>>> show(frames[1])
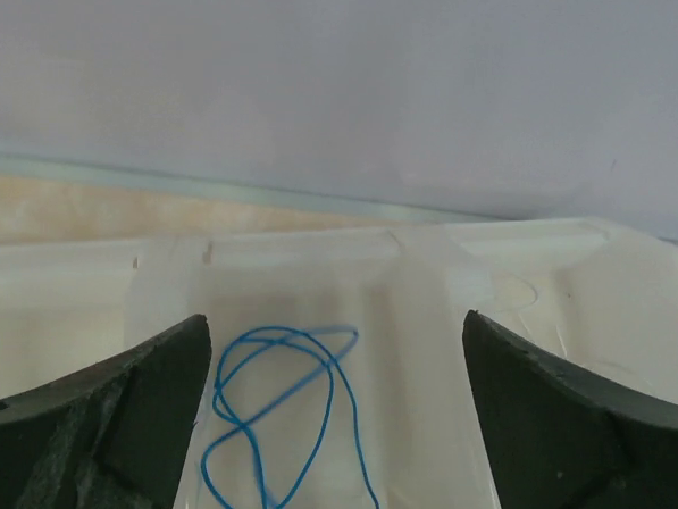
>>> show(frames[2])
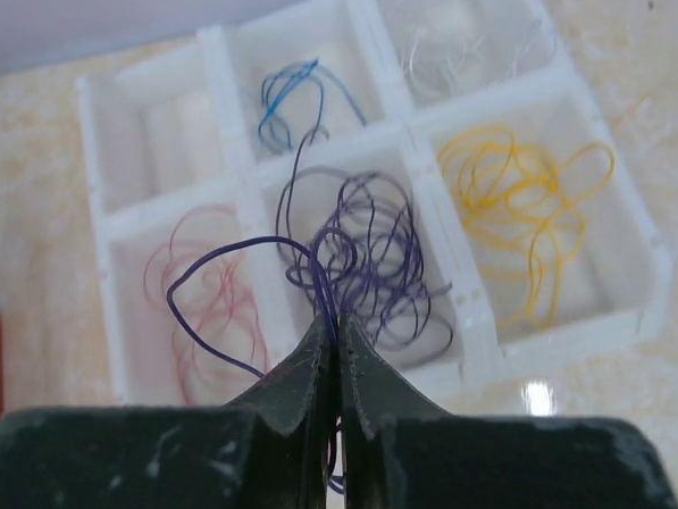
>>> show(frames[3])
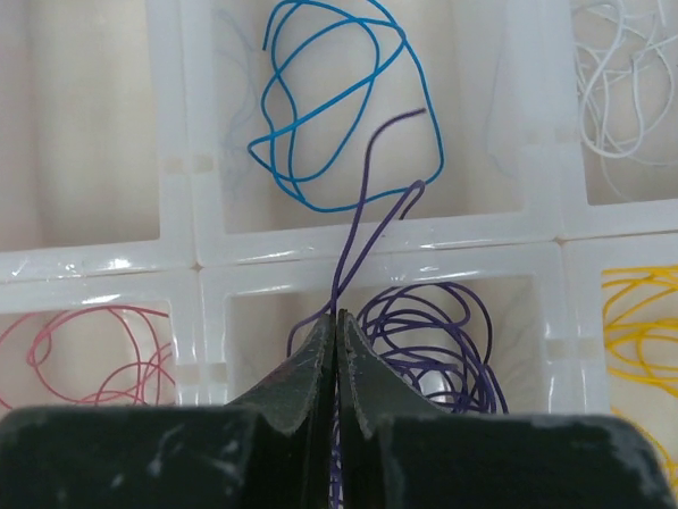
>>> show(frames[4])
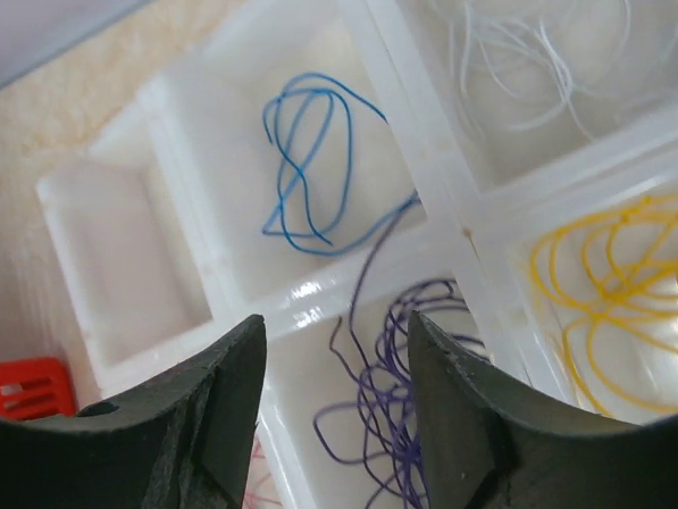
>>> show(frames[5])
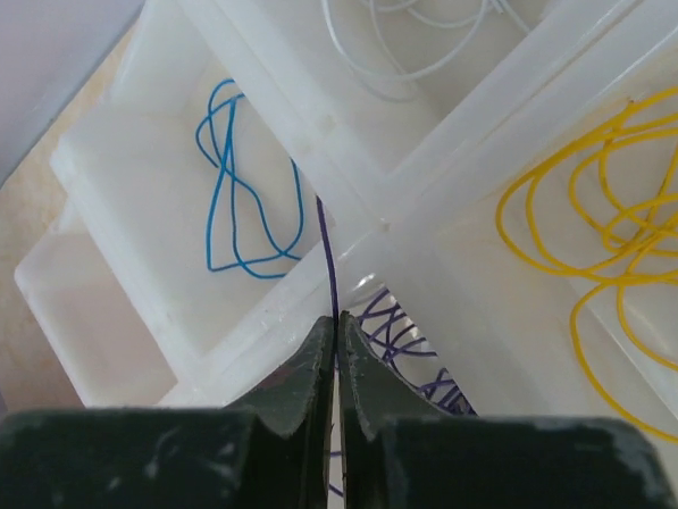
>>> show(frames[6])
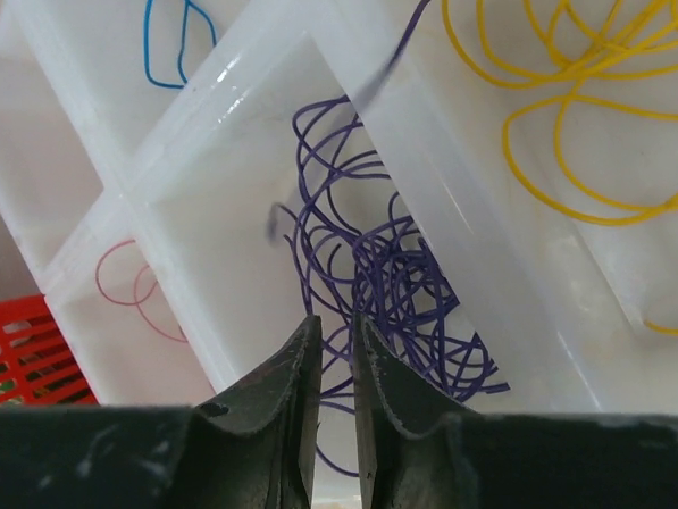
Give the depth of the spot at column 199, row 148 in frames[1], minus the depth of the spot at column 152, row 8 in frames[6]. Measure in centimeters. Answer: 3.2 cm
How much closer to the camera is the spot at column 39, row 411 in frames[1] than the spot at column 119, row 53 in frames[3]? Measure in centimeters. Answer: 16.2 cm
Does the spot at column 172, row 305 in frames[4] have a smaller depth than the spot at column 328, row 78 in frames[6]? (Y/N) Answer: N
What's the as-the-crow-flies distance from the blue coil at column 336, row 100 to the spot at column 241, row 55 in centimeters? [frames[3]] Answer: 5.7 cm
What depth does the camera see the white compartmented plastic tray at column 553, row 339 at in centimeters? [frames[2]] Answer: 29.0 cm
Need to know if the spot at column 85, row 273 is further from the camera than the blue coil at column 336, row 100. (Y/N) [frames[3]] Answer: N
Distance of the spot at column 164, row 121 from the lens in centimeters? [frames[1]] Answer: 21.4 cm
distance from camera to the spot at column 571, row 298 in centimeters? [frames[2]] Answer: 33.2 cm
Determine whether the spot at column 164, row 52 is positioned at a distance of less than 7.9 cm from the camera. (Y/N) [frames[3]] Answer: N
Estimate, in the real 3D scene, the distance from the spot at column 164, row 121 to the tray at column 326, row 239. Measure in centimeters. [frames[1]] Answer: 9.6 cm
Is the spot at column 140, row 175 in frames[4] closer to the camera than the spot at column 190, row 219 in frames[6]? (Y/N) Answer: N
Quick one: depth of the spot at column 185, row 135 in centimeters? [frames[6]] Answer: 15.8 cm
